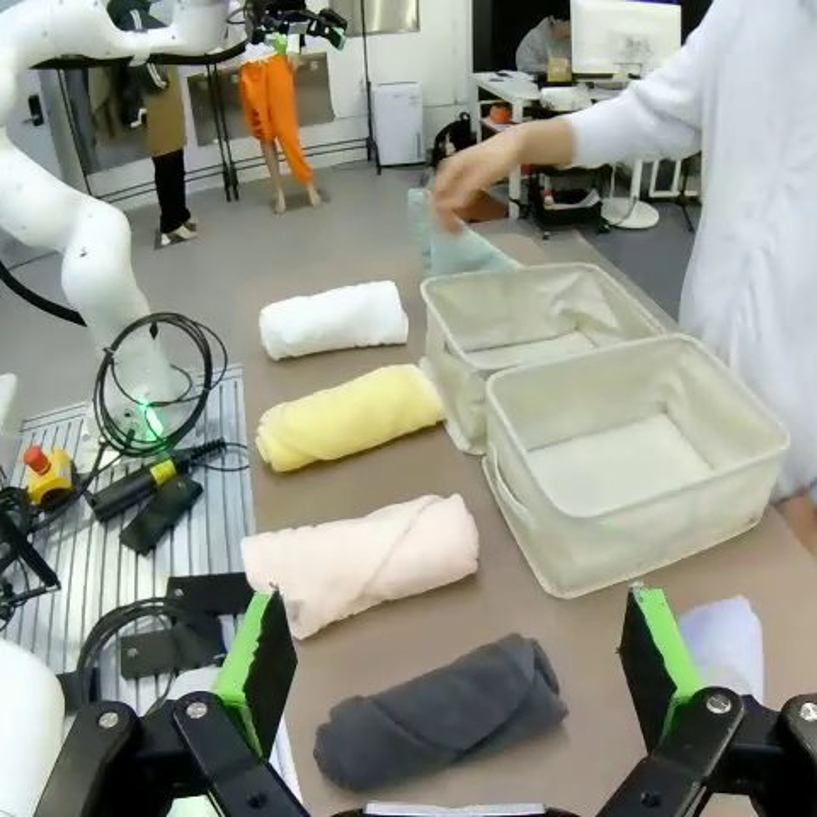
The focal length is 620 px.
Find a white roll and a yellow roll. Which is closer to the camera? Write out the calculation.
White roll: pixel (351, 315), depth ≈ 90.8 cm
Yellow roll: pixel (388, 404), depth ≈ 75.1 cm
Compare the depths: 75.1 < 90.8
Closer to the camera: yellow roll
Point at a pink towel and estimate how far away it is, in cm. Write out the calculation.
Location: (332, 571)
Edges: (354, 520), (374, 604)
Span in the image = √((374 - 354)² + (604 - 520)²) = 86 px
Real span ≈ 8.5 cm
Distance = focal length × real span / span in the image = 620 × 8.5 / 86 = 61.3 cm
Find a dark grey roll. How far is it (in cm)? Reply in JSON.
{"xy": [487, 702], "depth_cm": 46.2}
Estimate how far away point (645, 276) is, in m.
2.90
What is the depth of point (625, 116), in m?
0.73
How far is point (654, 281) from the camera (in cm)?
286.4
